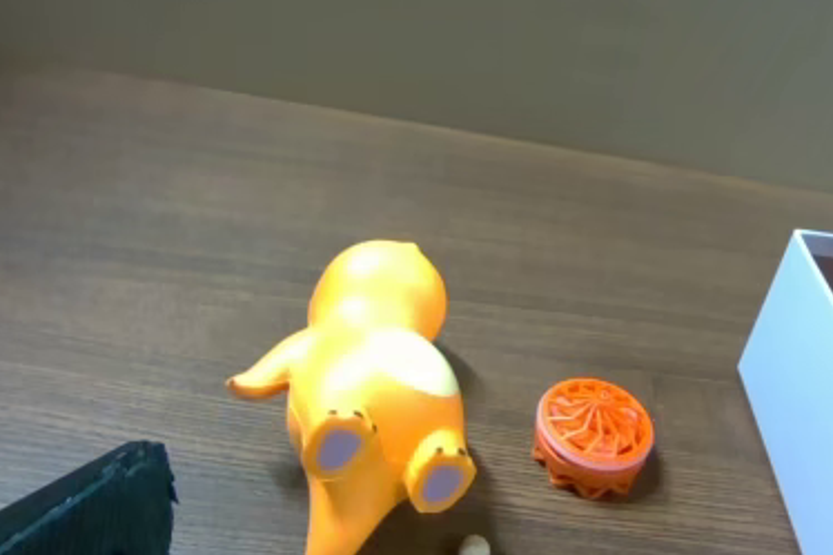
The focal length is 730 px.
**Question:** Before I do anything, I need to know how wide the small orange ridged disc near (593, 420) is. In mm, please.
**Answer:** 50 mm or so.

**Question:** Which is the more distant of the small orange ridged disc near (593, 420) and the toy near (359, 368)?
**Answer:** The small orange ridged disc is further away.

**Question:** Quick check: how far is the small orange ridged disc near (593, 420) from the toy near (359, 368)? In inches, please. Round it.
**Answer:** 4 in

